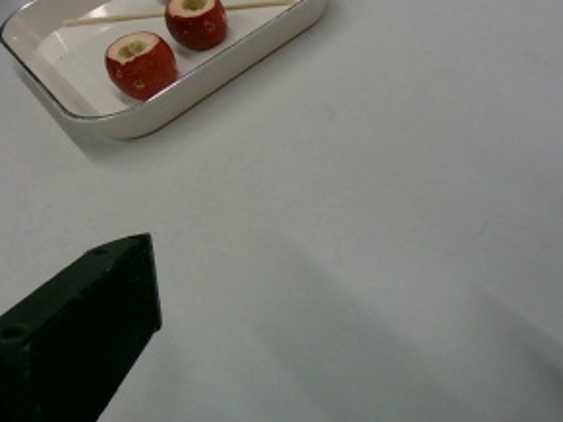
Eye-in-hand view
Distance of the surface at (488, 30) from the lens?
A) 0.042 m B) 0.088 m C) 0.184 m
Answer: C) 0.184 m
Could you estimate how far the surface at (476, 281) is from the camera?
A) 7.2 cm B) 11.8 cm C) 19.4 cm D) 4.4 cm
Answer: B) 11.8 cm
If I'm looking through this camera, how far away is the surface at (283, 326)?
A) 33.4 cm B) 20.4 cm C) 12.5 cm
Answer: C) 12.5 cm
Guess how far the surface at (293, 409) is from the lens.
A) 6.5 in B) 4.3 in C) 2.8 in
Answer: B) 4.3 in
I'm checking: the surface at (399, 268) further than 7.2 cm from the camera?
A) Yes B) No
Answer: A) Yes
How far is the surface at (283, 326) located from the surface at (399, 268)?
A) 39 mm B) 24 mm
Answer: A) 39 mm
